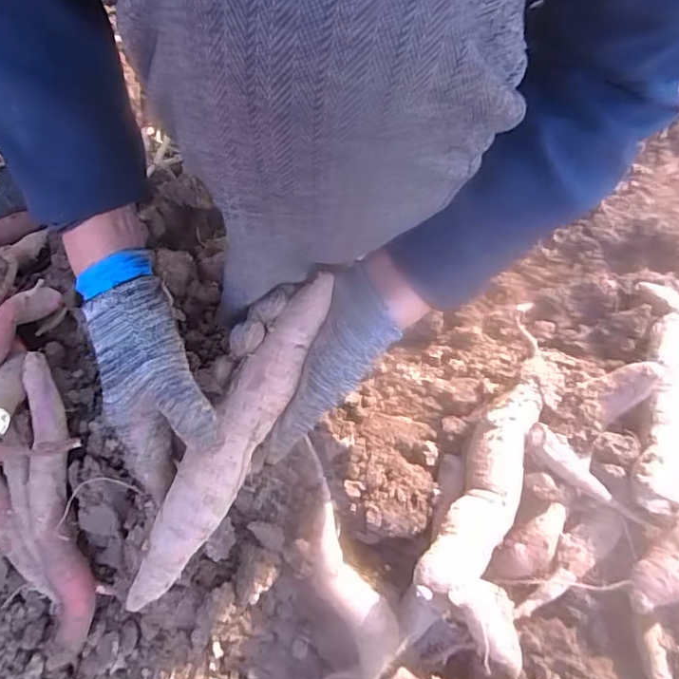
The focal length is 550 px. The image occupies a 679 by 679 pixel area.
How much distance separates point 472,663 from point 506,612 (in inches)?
2.57

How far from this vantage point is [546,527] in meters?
0.477

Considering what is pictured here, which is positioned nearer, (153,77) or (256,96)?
(256,96)

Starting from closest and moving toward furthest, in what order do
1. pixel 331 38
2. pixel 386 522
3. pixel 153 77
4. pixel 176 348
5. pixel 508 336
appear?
pixel 331 38 < pixel 153 77 < pixel 176 348 < pixel 386 522 < pixel 508 336

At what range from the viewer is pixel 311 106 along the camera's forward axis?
0.148 meters

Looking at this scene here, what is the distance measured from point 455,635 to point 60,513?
1.084ft

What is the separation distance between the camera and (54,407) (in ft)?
1.535

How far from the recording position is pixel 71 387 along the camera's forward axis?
0.522m

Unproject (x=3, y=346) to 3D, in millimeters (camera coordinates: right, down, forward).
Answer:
(-301, 5, 469)

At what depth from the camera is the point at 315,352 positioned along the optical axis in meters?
0.369

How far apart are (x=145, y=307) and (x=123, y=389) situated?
53mm

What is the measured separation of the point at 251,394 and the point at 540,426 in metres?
0.245

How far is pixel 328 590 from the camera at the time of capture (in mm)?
458

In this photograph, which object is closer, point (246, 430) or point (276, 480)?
point (246, 430)

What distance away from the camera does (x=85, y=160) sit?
1.010 ft

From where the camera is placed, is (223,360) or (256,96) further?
(223,360)

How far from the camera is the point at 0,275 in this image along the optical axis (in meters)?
0.476

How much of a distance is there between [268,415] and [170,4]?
0.882 feet

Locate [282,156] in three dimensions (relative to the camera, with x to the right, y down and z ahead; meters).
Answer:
(-0.018, -0.058, 0.166)

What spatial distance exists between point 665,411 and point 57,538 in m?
0.512

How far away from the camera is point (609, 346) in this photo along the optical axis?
0.600m

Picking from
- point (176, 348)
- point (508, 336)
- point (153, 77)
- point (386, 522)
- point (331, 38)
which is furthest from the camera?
point (508, 336)

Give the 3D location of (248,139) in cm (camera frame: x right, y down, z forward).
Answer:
(-2.9, -6.3, 16.2)
